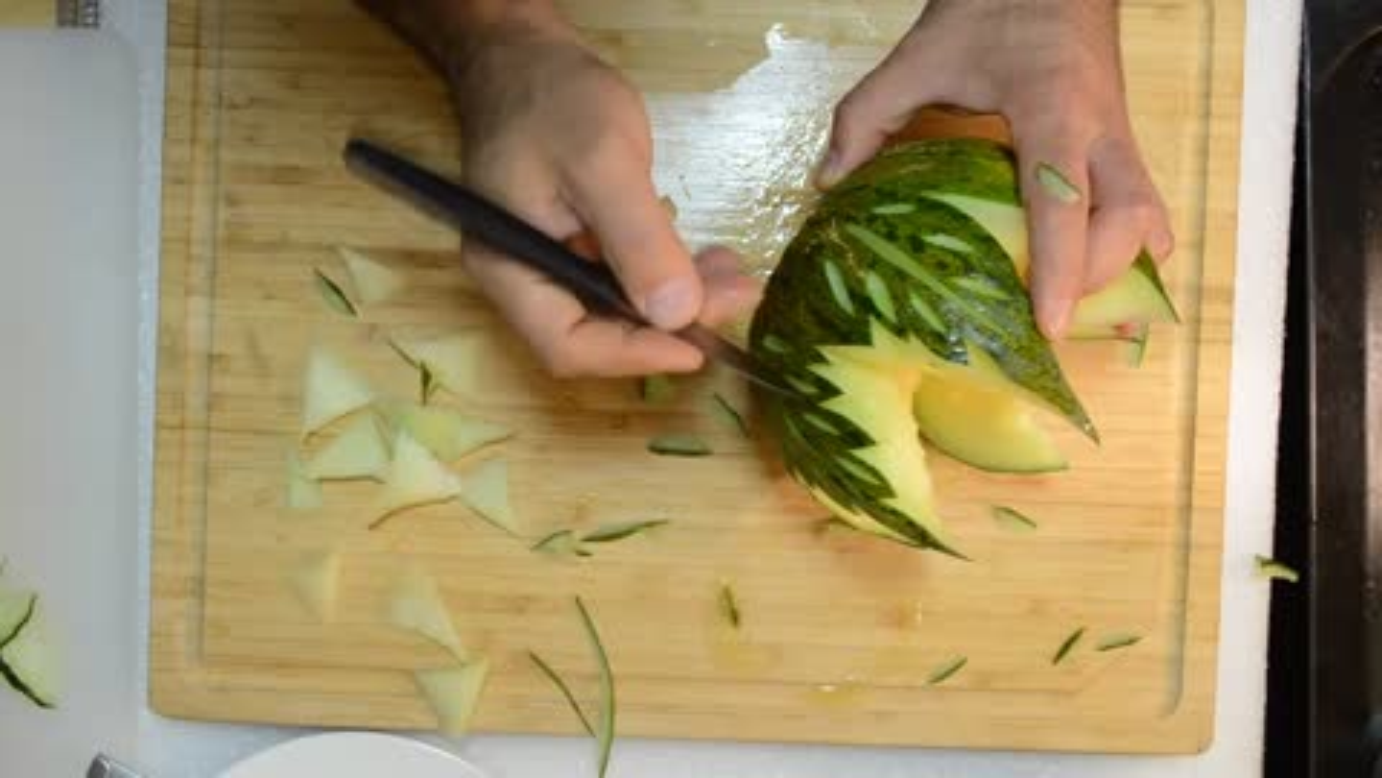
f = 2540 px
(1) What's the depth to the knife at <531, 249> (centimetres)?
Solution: Somewhere near 89.9 cm.
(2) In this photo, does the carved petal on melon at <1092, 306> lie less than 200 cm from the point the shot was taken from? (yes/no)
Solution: Yes.
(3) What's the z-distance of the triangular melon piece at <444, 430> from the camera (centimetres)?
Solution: I'd say 99.0 cm.
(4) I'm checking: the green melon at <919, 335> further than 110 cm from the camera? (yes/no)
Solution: No.
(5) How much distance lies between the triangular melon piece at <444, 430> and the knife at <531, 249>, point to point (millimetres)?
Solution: Looks like 119 mm.
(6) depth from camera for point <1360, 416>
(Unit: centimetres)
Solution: Roughly 101.3 cm.
